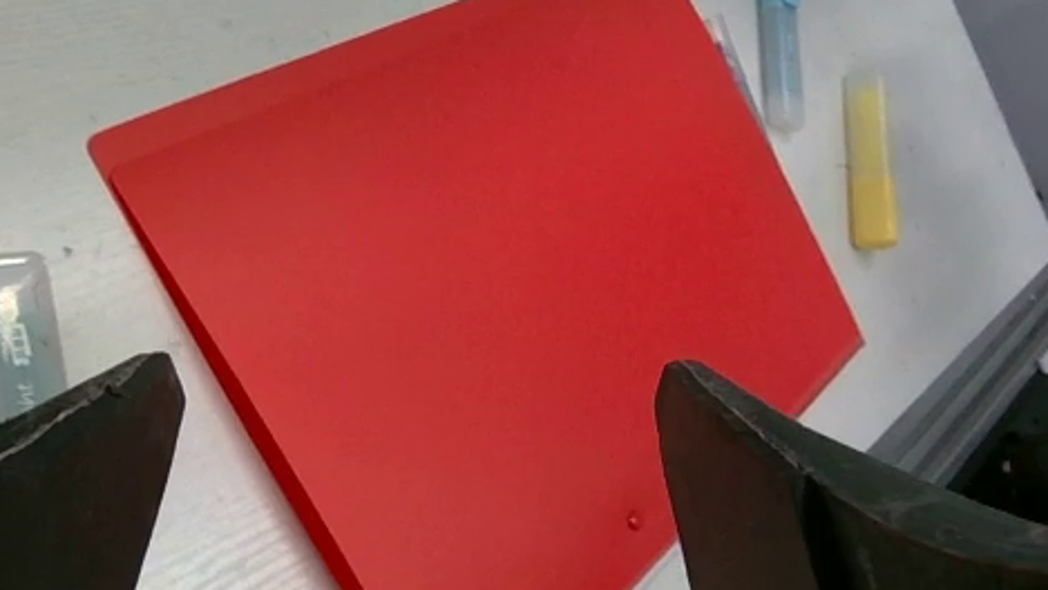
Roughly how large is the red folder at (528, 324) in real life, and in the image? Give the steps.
Physical size ≈ 24.1 cm
Opposite edges: (370, 38), (658, 558)
Size in the image = sqrt((658 - 370)^2 + (558 - 38)^2) = 594 px
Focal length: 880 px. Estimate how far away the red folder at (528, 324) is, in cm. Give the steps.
Depth = focal length * physical size / size in the image = 880 * 24.1 / 594 = 35.7 cm
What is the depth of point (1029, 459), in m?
0.522
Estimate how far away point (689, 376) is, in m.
0.134
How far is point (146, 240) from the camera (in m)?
0.284
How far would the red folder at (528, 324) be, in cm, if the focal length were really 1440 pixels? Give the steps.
Depth = focal length * physical size / size in the image = 1440 * 24.1 / 594 = 58.4 cm
